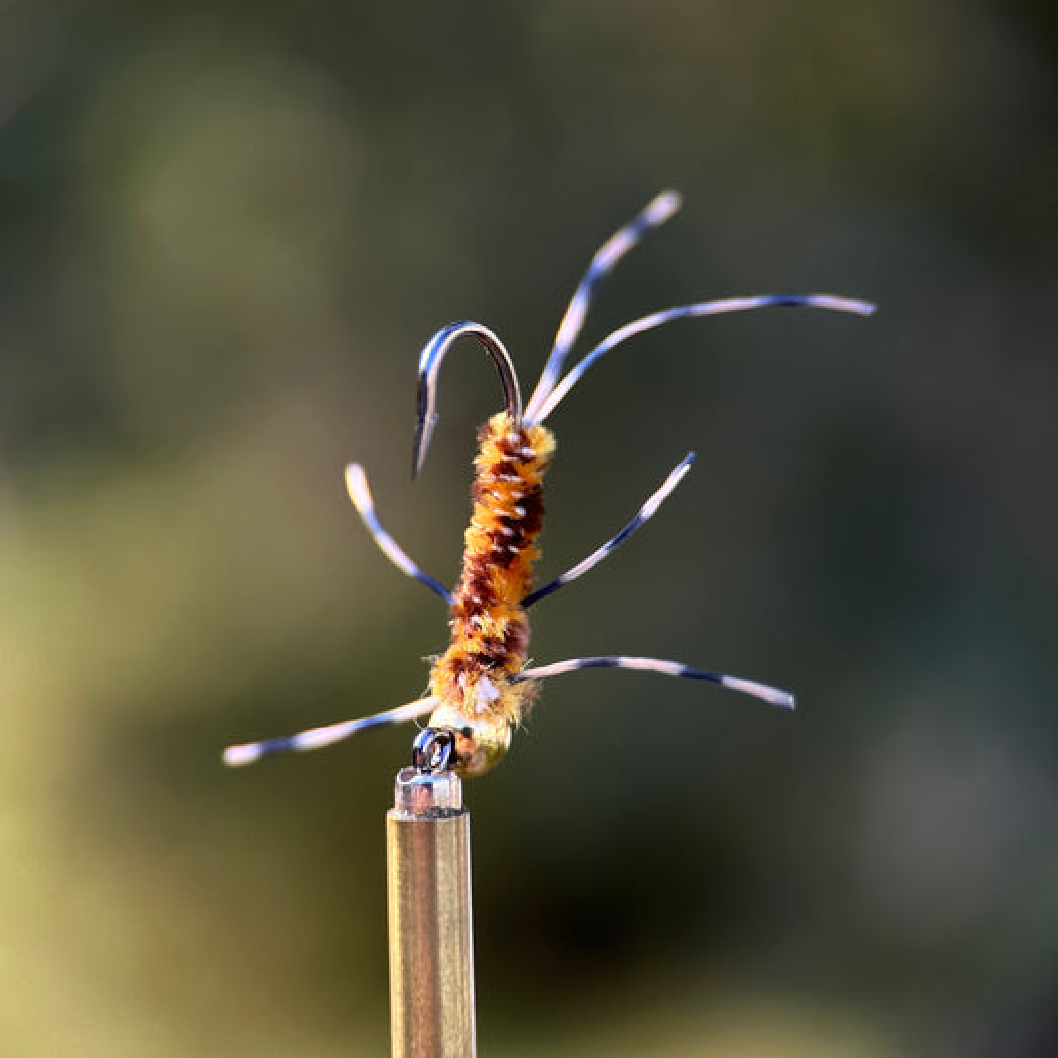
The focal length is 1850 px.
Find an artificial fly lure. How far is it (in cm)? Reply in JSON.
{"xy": [511, 542], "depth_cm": 7.9}
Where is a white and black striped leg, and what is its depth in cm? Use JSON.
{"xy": [685, 314], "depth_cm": 7.9}
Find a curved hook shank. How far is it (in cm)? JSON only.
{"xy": [433, 368], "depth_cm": 7.3}
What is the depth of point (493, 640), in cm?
7.9
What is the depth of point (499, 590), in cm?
7.9
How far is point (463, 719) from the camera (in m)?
0.079
